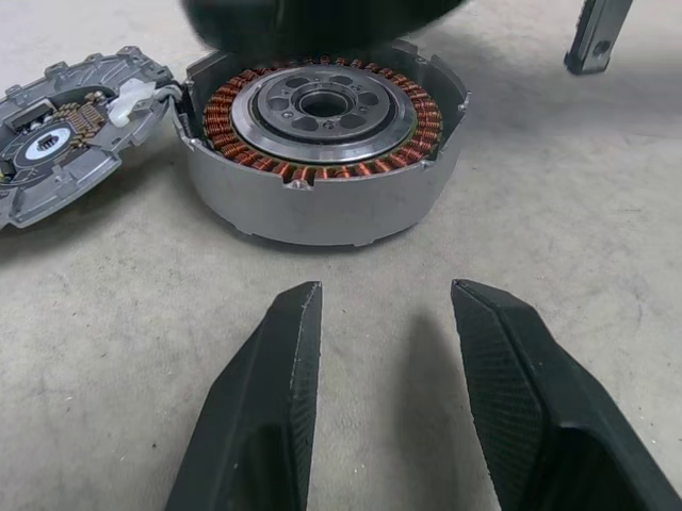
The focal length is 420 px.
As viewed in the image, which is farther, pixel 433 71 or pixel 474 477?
pixel 433 71

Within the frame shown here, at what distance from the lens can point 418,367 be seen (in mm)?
102

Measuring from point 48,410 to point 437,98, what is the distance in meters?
0.145

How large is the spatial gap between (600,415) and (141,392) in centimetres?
9.2

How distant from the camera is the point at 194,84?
13.7cm

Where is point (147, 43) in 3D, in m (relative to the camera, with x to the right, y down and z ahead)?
(-0.099, -0.111, 0.214)

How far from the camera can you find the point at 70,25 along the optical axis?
0.228 meters

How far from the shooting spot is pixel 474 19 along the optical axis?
0.245 m

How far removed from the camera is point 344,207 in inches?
4.31

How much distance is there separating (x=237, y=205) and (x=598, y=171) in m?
0.130

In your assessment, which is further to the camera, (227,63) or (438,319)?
(227,63)

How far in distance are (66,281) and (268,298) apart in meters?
0.057

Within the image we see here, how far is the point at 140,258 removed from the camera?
12.3 cm

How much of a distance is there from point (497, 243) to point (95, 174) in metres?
0.116

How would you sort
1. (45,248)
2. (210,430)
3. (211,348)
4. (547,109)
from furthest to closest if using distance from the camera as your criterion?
(547,109), (45,248), (211,348), (210,430)

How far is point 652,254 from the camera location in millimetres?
127

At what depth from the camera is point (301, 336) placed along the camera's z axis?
0.292 ft

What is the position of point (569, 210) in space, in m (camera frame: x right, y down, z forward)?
(0.076, -0.016, 0.140)

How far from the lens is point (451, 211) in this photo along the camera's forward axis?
13.9 centimetres

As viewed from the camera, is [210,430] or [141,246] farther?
[141,246]

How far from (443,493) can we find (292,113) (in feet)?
0.362

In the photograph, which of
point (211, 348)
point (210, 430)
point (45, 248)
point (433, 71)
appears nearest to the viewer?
point (210, 430)

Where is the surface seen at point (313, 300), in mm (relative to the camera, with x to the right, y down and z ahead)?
(-7, 11, 108)
